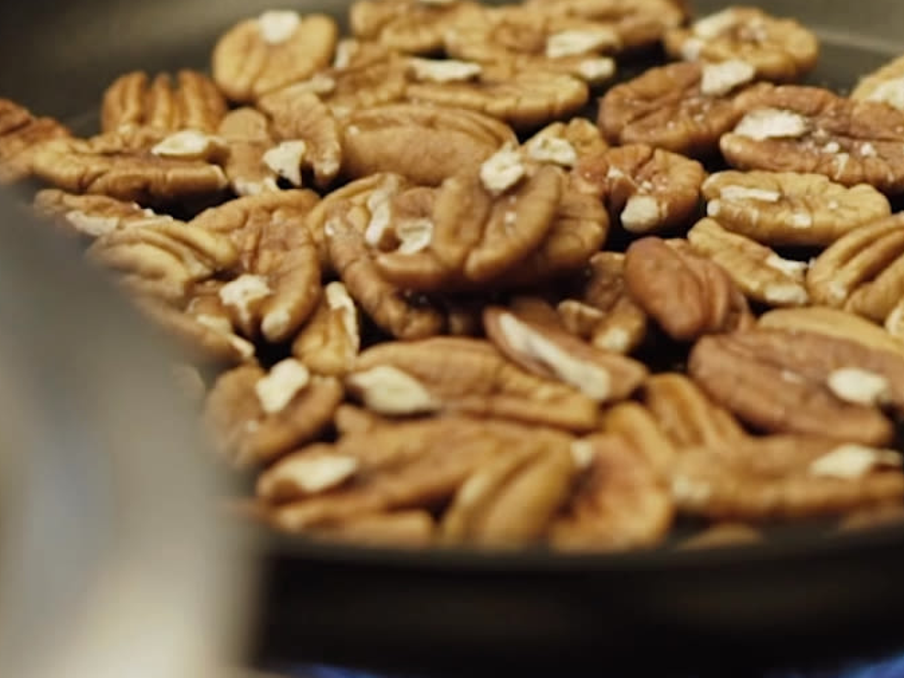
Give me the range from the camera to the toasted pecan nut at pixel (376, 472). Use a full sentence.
The toasted pecan nut at pixel (376, 472) sits 361 millimetres from the camera.
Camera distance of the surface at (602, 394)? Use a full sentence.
The surface at (602, 394) lies at roughly 378 millimetres from the camera.
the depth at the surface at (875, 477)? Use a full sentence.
The surface at (875, 477) sits 357 millimetres from the camera.
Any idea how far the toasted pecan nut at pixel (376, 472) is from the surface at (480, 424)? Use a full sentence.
The straight-line distance between the toasted pecan nut at pixel (376, 472) and the surface at (480, 424) is 15 millimetres.
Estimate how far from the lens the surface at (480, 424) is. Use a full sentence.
From the viewpoint of this photo, the surface at (480, 424) is 369 millimetres away.
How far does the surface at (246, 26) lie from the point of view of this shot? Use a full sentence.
In this image, the depth of the surface at (246, 26) is roughly 474 millimetres.
